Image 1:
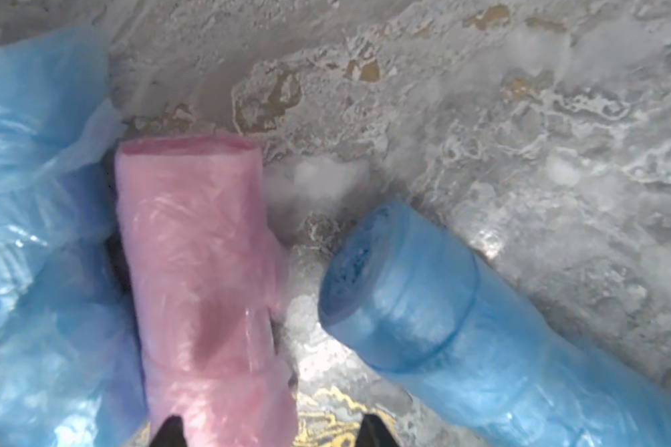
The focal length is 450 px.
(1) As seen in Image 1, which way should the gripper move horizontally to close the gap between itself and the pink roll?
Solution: Left.
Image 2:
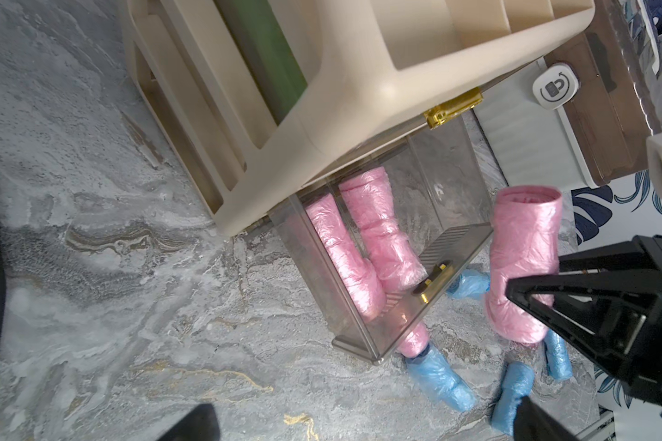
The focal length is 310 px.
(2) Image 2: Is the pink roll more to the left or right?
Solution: Right.
